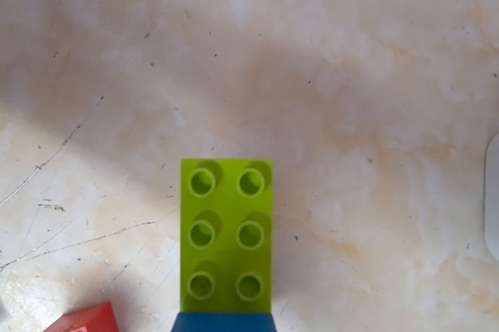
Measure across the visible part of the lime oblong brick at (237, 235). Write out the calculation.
Physical size ≈ 2.9 cm
Edge pixels: (181, 235), (271, 236)
Size in the image = √((271 - 181)² + (236 - 235)²) = 90 px
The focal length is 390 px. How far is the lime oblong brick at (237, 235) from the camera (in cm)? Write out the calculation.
Depth = focal length · physical size / size in the image = 390 · 2.9 / 90 = 12.6 cm
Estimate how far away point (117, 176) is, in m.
0.23
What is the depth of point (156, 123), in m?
0.23
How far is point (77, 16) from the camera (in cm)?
22.7
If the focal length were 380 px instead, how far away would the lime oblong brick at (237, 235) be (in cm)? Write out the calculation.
Depth = focal length · physical size / size in the image = 380 · 2.9 / 90 = 12.2 cm
